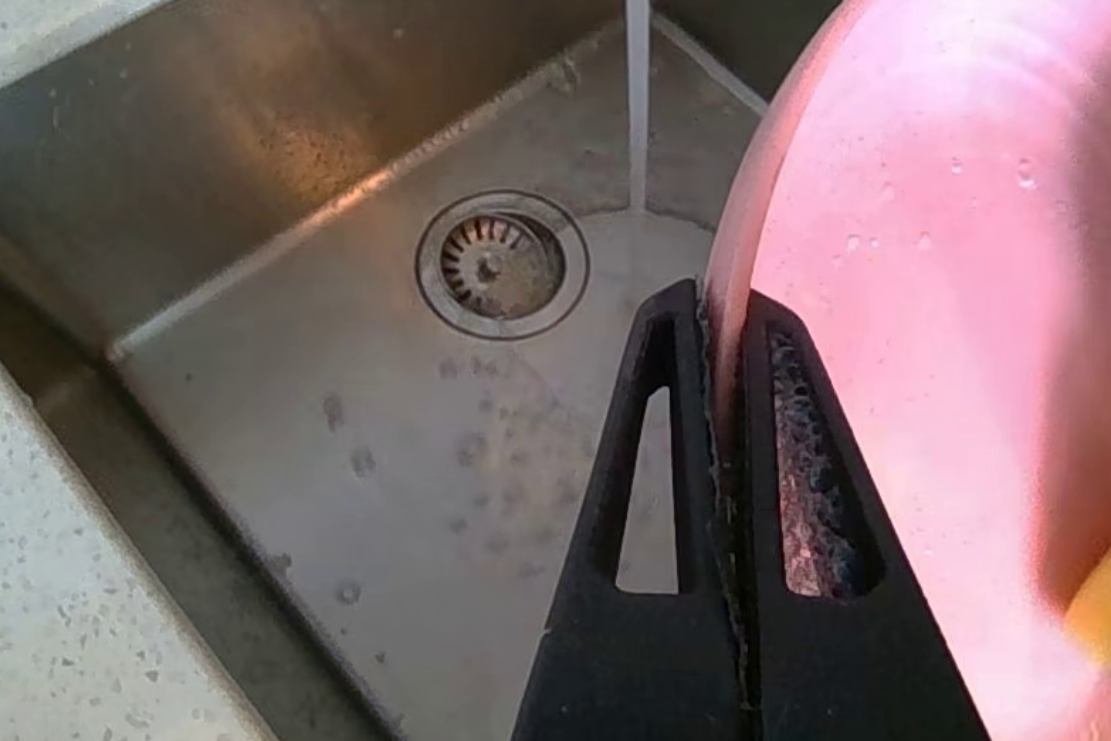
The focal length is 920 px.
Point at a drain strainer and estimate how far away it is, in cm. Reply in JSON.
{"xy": [504, 254], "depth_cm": 62.2}
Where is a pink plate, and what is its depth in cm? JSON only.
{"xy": [1008, 215], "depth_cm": 21.5}
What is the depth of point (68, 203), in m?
0.469
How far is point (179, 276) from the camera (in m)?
0.564
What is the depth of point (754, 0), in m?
0.635
